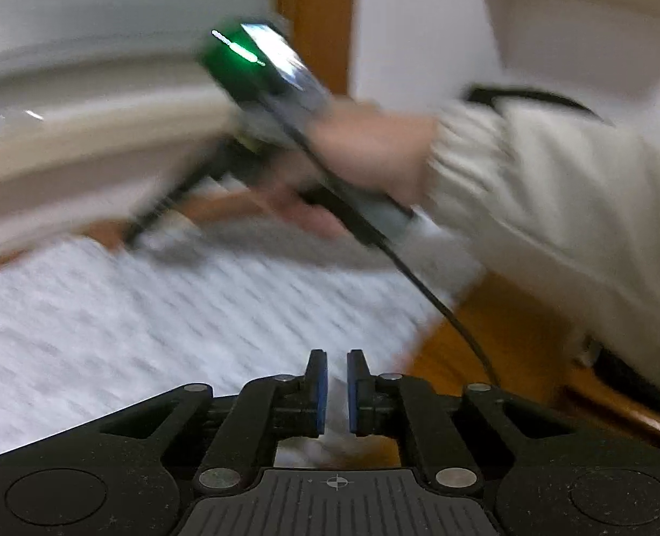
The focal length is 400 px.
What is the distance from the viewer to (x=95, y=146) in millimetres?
324

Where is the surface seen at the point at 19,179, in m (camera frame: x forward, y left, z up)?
(0.309, 0.314, 0.087)

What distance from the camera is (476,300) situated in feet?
0.984

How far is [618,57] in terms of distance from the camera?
658 millimetres

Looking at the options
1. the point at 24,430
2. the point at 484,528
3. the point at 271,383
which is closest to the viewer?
the point at 484,528

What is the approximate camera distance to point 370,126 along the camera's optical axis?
0.228 m

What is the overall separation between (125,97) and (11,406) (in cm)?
40.7

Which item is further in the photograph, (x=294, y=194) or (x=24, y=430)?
(x=294, y=194)

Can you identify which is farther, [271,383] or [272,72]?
[272,72]

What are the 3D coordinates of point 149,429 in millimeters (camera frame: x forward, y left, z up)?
(77, 40, -35)

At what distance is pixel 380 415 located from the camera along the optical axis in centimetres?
9.4

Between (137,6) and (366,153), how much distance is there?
379 millimetres

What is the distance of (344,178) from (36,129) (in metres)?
0.343

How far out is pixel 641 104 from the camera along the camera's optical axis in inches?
26.08

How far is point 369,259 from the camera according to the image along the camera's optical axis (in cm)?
34.6

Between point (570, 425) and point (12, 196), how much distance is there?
45.5 cm

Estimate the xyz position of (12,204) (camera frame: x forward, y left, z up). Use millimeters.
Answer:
(312, 324, 63)

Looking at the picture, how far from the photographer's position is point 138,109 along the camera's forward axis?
0.414 meters

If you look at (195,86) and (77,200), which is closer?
(77,200)

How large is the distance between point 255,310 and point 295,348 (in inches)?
1.76

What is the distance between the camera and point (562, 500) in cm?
4.9

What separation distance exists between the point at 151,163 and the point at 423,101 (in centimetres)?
52.7

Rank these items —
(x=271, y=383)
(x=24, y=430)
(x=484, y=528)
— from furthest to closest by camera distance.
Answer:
(x=24, y=430), (x=271, y=383), (x=484, y=528)
